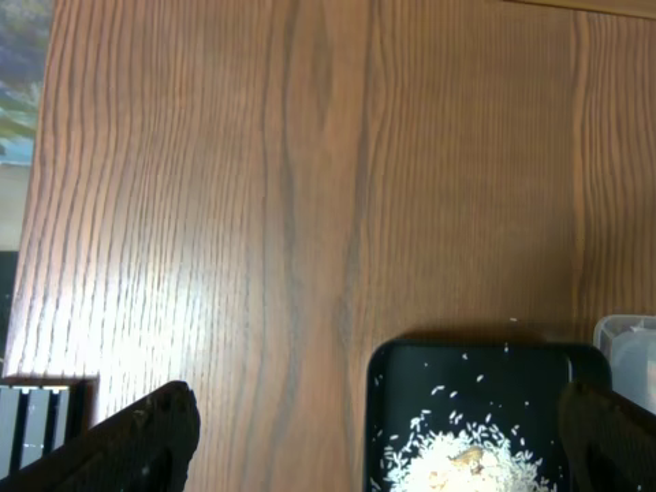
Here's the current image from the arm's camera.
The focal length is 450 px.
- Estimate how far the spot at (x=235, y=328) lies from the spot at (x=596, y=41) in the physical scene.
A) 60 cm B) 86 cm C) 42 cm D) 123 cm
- C
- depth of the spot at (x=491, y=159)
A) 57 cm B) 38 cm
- B
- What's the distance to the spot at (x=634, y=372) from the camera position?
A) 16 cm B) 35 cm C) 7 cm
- B
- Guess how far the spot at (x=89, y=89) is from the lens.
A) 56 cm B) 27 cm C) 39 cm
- C
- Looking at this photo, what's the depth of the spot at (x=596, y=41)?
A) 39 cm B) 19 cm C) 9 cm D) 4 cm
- A
